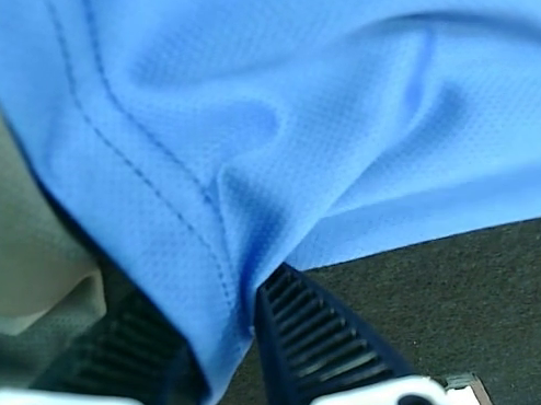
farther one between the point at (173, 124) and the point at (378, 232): The point at (378, 232).
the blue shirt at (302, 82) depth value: 4 inches.
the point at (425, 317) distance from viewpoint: 7 inches.
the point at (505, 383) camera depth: 8 inches.
